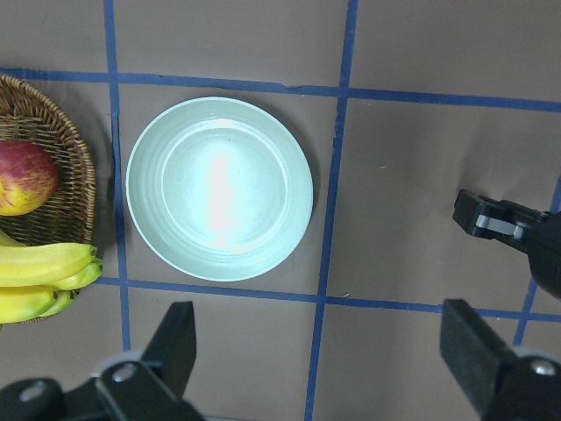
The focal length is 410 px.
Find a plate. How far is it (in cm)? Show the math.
Position in the image: (221, 195)
Edge pixels: (126, 189), (312, 189)
Size in pixels = 312 - 126 = 186 px
True size ≈ 19.5 cm
Distance from the camera = focal length * true size / size in pixels = 410 * 19.5 / 186 = 43.0 cm
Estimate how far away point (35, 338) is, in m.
0.522
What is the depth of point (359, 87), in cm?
41.4
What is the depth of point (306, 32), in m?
0.402
